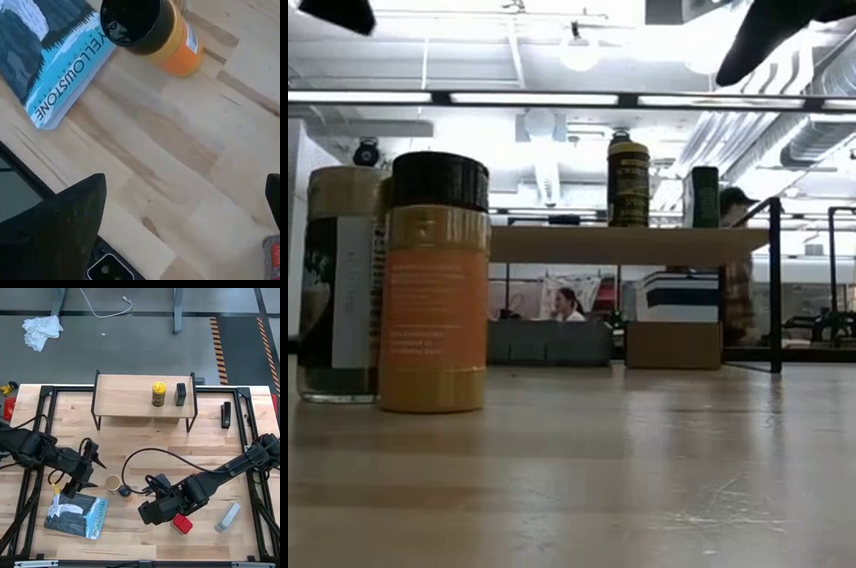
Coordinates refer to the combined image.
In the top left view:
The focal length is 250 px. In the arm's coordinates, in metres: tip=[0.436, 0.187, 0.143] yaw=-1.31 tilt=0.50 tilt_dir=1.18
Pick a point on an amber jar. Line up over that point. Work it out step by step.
Amber jar: pixel (152, 28)
Spot straight below the gripper: (236, 151)
Gap right in the image ≈ -0.036 m
Gap up in the image ≈ 0.084 m
Image right, in the arm's axes = (cos(yaw), sin(yaw)) = (cos(-1.31), sin(-1.31)) = (0.258, -0.966)
Image up, in the arm's axes = (-sin(yaw), cos(yaw)) = (0.966, 0.258)
Move = gap right · image right + gap up · image up = -0.036 · (0.258, -0.966) + 0.084 · (0.966, 0.258) = (0.072, 0.056) m
Goal = tip + move = (0.436, 0.187) + (0.072, 0.056) = (0.508, 0.243) m
Distance to move = √(0.072² + 0.056²) = 0.091 m
Lined up already (within 0.02 m)? 0.091 ≥ 0.02, so no
